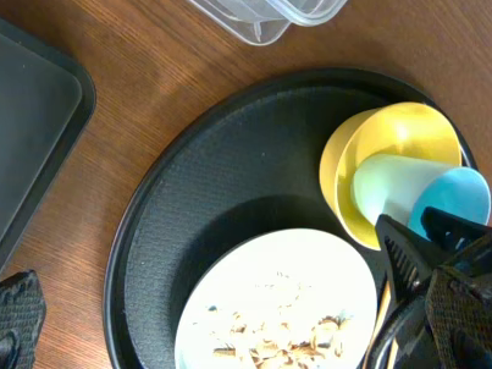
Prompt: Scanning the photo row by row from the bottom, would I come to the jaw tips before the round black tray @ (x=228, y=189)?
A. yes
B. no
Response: A. yes

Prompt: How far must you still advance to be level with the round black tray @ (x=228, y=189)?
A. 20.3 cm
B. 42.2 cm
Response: A. 20.3 cm

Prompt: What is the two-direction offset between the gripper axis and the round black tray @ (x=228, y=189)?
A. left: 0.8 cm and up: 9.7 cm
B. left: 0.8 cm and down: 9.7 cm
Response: B. left: 0.8 cm and down: 9.7 cm

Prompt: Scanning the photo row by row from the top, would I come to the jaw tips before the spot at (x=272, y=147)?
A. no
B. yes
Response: A. no

